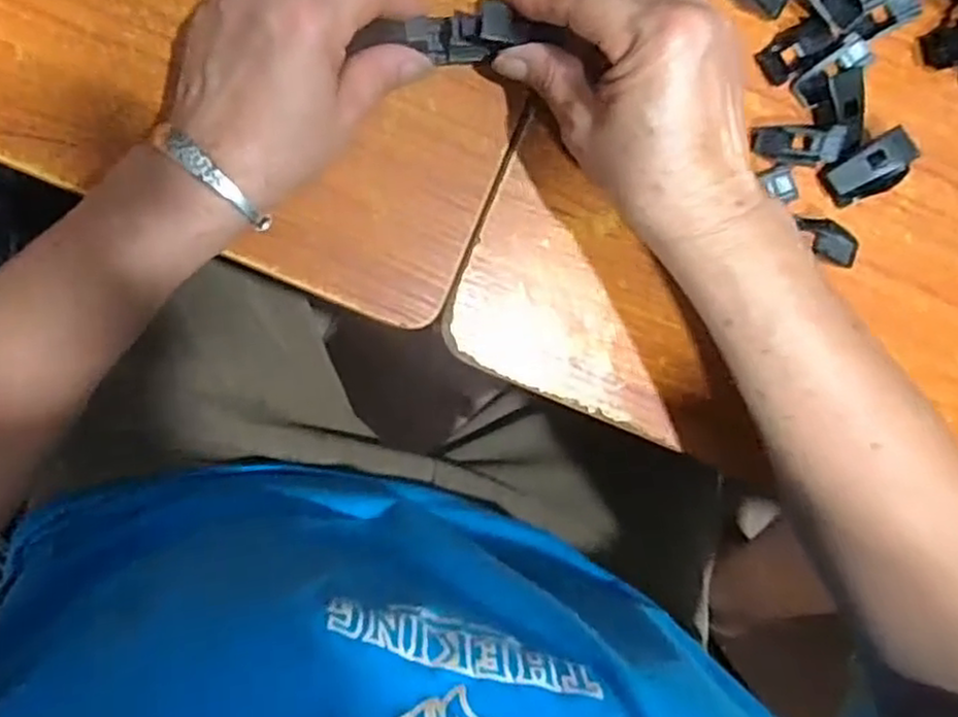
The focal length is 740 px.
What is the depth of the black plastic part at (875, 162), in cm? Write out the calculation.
Endpoints: (828, 195), (914, 142)
True span ≈ 4.9 cm
Apparent span = √((914 - 828)² + (195 - 142)²) = 101 px
Distance from the camera = focal length · true span / apparent span = 740 · 4.9 / 101 = 35.9 cm
